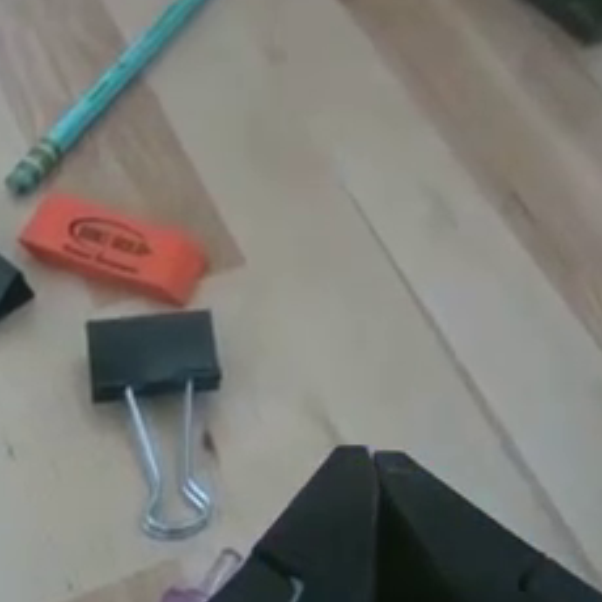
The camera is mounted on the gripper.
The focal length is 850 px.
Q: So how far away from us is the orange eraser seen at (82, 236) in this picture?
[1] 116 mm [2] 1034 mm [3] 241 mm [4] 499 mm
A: 3
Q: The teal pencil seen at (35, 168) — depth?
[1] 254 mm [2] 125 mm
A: 1
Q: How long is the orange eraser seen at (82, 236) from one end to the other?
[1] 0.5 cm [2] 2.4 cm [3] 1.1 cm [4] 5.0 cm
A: 4
